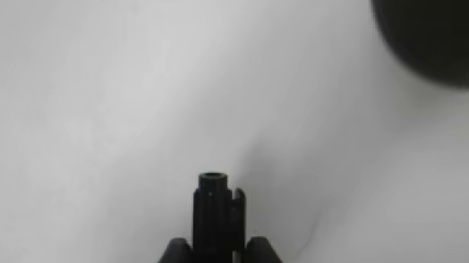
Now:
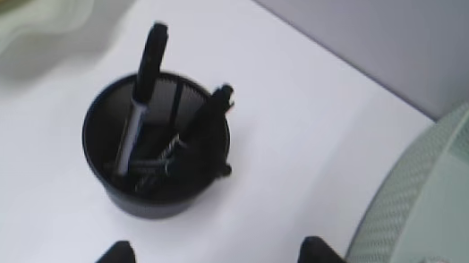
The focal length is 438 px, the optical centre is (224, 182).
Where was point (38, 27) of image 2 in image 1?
out of view
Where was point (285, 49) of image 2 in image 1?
out of view
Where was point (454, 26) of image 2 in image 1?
out of view
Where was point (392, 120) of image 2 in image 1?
out of view
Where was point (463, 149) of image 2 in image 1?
out of view
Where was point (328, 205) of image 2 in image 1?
out of view
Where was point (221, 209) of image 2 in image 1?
out of view
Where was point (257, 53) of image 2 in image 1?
out of view
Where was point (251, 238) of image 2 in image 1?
out of view
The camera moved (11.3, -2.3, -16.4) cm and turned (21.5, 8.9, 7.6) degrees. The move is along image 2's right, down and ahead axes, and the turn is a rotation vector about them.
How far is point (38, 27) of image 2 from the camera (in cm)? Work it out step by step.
Match in image 1: out of view, so can't triangulate
Depth ~ 32.4 cm
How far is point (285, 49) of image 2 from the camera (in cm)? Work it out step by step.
Match in image 1: out of view, so can't triangulate
Depth ~ 37.7 cm
